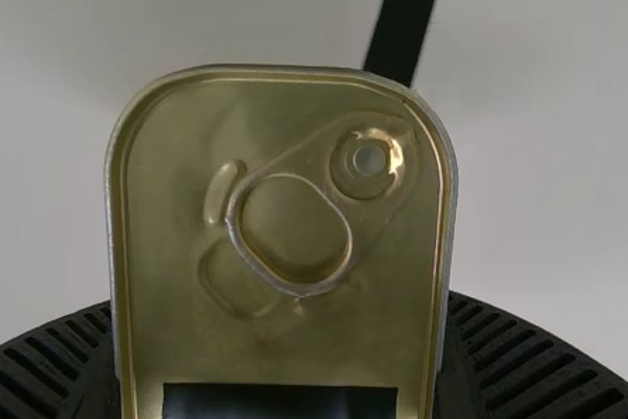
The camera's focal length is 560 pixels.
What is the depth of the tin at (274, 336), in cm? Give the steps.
True span ≈ 5.3 cm
Edge pixels: (116, 336), (442, 336)
Apparent span = 442 - 116 = 326 px
Depth = focal length × true span / apparent span = 560 × 5.3 / 326 = 9.1 cm
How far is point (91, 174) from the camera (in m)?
0.206
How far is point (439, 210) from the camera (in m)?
0.086
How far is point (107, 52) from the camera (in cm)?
19.7
